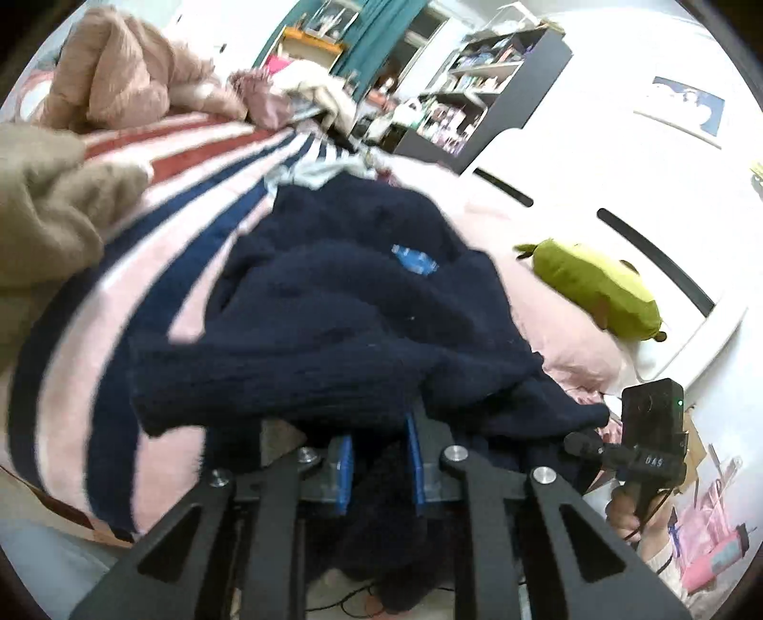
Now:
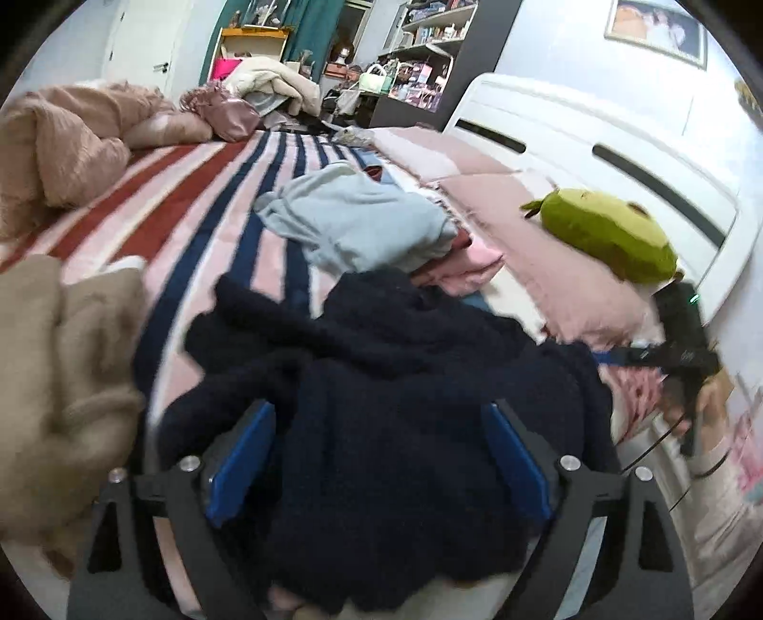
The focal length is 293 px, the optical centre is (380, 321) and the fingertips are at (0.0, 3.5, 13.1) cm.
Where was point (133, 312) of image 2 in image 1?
[129, 192]
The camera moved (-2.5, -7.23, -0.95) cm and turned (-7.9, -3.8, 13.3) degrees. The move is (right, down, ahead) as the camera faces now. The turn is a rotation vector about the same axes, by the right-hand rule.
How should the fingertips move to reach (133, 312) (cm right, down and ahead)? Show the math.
Same point in image 1: (129, 192)
Lens distortion: too large to triangulate
Depth by eye ≈ 16.7 cm
Right of the camera ≈ -19.3 cm
Down from the camera ≈ -0.7 cm
Offset = (right, down, depth) − fingertips = (-19.3, -0.7, 16.7) − (0.0, 3.5, 13.1) = (-19.3, -4.2, 3.6) cm
Is that point where the fingertips would close? no
